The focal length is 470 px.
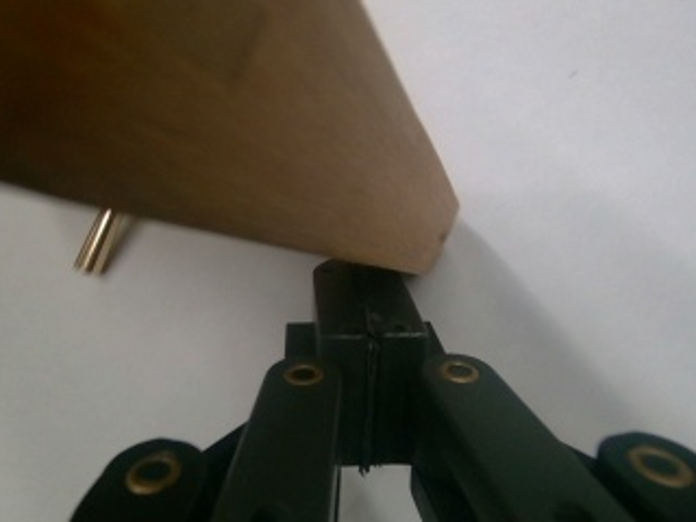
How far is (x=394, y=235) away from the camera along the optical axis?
0.079 meters

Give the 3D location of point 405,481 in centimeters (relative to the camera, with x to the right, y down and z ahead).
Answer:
(1.2, 4.8, 10.4)

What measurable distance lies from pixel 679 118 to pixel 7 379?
0.678 ft

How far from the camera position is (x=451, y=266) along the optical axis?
0.428 feet

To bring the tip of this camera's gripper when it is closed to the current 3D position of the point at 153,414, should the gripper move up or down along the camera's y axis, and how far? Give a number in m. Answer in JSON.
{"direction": "down", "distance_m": 0.033}

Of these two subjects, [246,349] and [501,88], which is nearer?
[246,349]

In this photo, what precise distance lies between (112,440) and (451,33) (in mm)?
166

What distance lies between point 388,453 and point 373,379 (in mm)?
13

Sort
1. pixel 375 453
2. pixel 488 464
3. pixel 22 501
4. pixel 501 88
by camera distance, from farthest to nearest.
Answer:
pixel 501 88
pixel 22 501
pixel 375 453
pixel 488 464

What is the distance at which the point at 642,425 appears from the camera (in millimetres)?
111

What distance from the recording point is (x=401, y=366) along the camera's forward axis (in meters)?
0.076

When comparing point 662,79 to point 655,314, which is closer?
point 655,314

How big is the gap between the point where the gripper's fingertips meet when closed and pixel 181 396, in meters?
0.053

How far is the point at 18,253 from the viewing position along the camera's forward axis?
5.59 inches

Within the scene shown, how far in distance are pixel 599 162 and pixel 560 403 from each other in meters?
0.071

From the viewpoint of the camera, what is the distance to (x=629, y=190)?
0.446 feet

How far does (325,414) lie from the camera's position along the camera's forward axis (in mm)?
61

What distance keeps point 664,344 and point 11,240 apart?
0.615 ft

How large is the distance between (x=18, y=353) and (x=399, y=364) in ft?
0.378

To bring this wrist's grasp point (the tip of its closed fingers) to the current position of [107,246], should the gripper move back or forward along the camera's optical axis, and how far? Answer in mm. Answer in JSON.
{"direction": "forward", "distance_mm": 28}

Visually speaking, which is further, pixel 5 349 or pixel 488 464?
pixel 5 349

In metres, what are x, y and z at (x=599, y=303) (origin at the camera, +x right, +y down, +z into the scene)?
(0.063, 0.011, 0.123)

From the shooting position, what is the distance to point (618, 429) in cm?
11.1

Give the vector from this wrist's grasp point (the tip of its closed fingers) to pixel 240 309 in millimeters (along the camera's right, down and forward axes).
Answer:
(-30, 7, 17)

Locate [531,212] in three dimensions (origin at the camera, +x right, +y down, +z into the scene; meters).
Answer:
(0.051, -0.014, 0.136)

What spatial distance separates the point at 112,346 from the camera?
5.00 inches

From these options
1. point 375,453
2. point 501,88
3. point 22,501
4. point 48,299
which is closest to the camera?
point 375,453
